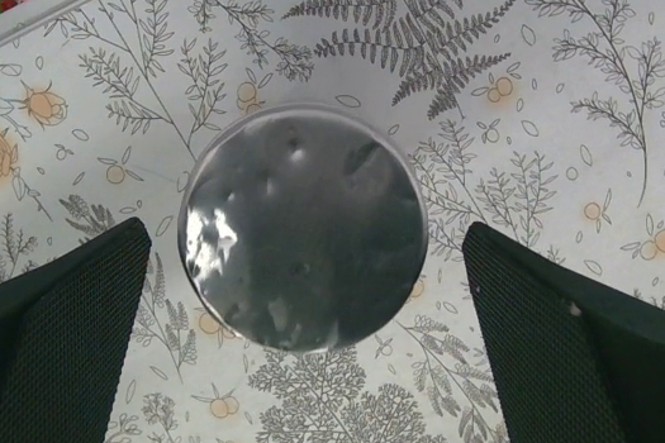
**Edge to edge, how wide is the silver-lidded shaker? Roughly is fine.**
Approximately 5 cm.

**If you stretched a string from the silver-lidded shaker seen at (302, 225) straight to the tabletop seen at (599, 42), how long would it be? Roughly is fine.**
Approximately 21 cm.

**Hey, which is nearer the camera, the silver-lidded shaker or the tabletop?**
The silver-lidded shaker.

